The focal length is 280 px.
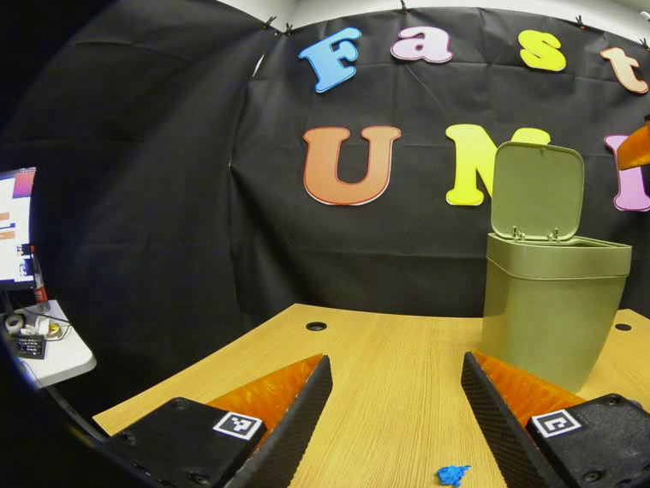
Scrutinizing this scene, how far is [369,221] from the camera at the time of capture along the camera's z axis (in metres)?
0.772

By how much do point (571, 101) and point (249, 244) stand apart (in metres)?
1.222

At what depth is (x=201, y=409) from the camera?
0.256 ft

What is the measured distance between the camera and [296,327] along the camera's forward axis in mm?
656

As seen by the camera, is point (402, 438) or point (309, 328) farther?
point (309, 328)

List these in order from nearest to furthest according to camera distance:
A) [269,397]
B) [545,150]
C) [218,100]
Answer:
[269,397], [545,150], [218,100]

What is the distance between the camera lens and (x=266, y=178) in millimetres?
834

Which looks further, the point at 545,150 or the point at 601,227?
the point at 601,227

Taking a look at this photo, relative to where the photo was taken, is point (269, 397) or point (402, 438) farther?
point (402, 438)

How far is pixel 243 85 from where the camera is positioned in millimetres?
808

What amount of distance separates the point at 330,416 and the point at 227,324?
2.022 feet

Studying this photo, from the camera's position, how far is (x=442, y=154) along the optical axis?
0.714m

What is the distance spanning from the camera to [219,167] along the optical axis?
2.647ft

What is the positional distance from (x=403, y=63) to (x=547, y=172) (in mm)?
699

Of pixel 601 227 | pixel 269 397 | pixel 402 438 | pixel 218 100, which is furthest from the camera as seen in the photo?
pixel 218 100

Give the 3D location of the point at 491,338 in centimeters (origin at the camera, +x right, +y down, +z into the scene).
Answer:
(24.3, 16.7, 33.6)

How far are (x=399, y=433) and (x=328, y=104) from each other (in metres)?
0.956

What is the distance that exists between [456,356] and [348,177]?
0.613 m

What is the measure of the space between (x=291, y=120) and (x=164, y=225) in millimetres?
532

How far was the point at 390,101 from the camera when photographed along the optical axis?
29.44 inches

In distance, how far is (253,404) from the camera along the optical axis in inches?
3.76

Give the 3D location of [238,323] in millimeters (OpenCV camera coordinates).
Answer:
(-312, 300, 879)

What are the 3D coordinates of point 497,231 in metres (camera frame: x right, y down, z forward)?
(0.294, -0.027, 0.404)
